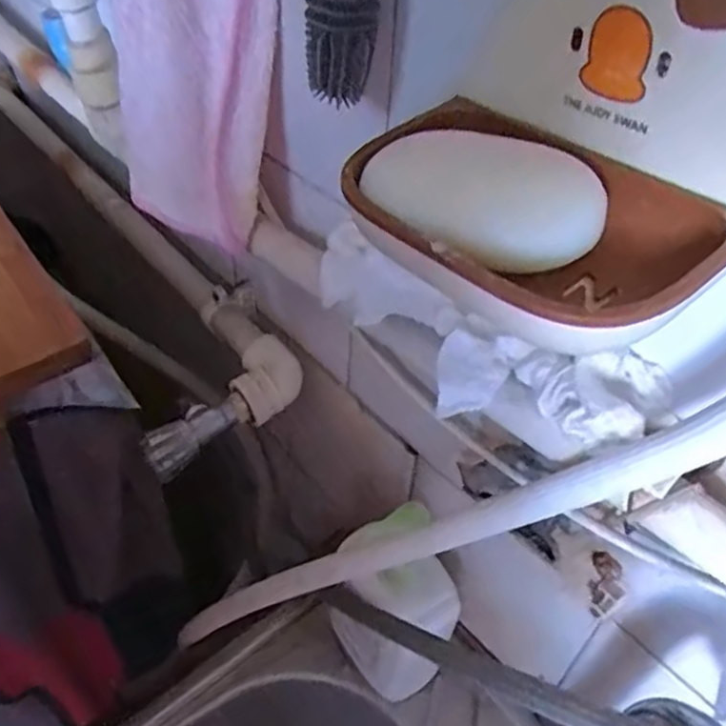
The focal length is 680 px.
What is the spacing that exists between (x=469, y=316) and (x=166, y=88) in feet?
0.78

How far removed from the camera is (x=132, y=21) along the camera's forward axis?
1.301 feet

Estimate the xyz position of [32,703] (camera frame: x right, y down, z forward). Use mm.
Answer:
(-288, 297, 569)

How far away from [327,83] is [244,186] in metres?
0.13

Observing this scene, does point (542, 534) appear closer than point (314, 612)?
Yes

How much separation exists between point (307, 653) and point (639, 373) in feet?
1.16

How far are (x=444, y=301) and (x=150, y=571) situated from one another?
383 mm

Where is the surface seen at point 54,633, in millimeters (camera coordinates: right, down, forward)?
(-255, 224, 543)

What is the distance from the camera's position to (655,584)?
0.35 metres

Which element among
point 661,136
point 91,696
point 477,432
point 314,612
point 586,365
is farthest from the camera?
point 91,696

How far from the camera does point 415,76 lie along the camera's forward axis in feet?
1.08

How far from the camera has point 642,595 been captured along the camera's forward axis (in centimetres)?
36.0

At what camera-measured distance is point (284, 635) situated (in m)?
0.52

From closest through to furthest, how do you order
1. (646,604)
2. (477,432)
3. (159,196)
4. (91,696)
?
(646,604), (477,432), (159,196), (91,696)

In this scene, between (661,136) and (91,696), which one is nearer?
(661,136)

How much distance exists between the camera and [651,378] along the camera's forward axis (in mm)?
291

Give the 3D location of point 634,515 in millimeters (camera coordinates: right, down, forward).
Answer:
(113, 64, 286)

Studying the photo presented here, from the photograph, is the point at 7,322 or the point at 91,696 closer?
the point at 7,322

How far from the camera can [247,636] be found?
522mm

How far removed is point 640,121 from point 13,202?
65.1 centimetres

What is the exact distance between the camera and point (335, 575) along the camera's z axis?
1.303 ft

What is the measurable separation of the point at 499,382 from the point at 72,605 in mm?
418

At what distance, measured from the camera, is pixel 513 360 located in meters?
0.32
